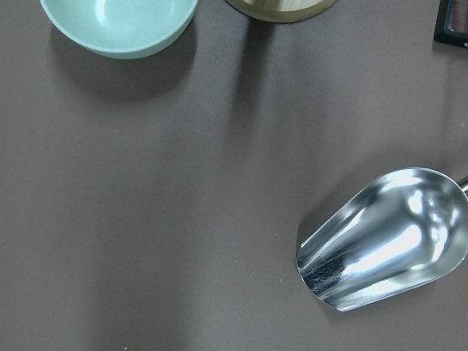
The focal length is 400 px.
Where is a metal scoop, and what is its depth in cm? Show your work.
Position in the image: (390, 237)
Opposite edges: (384, 174), (425, 283)
Span in the image = sqrt((425 - 384)^2 + (283 - 174)^2) = 116 px
True span: about 10.4 cm
Depth = focal length * true span / span in the image = 400 * 10.4 / 116 = 35.9 cm
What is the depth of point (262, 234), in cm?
36.5
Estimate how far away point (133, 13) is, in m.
0.365
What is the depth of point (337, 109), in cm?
37.1
